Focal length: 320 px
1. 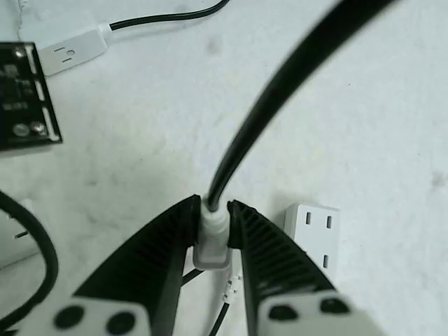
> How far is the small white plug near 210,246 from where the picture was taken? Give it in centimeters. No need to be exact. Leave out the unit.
13
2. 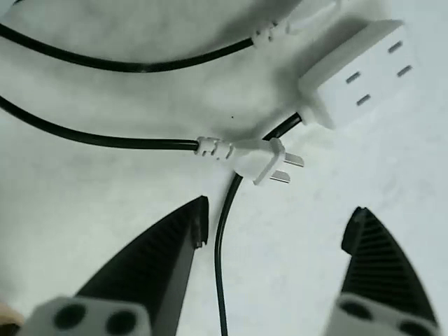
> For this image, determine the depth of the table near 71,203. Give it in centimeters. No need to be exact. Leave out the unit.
15
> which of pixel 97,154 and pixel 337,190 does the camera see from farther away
pixel 337,190
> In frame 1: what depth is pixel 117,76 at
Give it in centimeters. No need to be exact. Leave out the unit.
23
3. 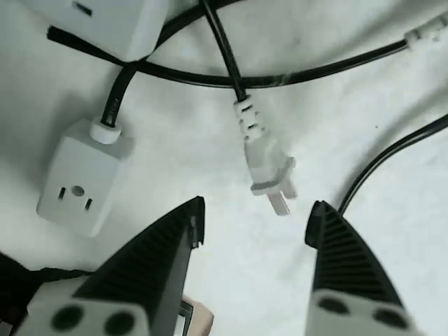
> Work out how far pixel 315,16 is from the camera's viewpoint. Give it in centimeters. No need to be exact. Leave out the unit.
11
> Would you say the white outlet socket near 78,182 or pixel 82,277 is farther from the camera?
pixel 82,277
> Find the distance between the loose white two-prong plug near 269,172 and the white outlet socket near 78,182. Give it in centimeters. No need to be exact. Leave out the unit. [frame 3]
8
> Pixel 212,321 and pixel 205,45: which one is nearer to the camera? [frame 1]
pixel 212,321
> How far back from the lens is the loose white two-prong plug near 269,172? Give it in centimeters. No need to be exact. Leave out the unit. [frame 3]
13
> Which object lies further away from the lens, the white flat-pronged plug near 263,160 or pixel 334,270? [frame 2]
pixel 334,270
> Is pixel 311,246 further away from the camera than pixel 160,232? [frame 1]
yes
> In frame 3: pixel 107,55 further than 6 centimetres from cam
yes
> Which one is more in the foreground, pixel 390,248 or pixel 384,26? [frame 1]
pixel 390,248
